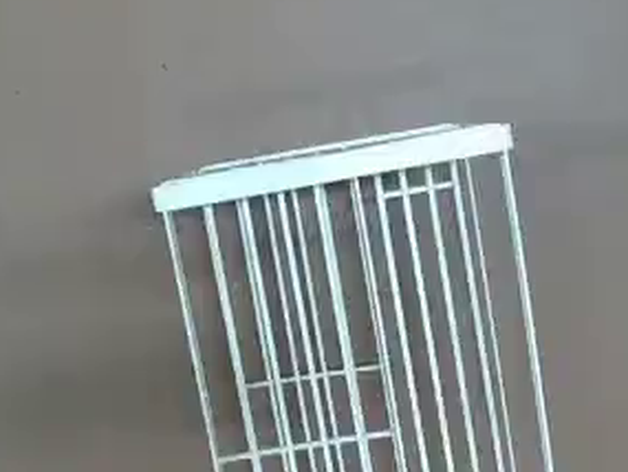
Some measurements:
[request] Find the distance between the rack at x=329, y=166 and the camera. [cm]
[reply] Around 42.0 centimetres.
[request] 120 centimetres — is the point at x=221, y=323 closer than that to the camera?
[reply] Yes
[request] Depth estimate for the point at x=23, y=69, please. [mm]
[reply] About 584 millimetres.
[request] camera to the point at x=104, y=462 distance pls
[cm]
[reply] Looks like 62.2 centimetres.
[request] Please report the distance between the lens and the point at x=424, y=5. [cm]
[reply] Roughly 57.5 centimetres.
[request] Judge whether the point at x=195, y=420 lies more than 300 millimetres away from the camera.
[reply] Yes
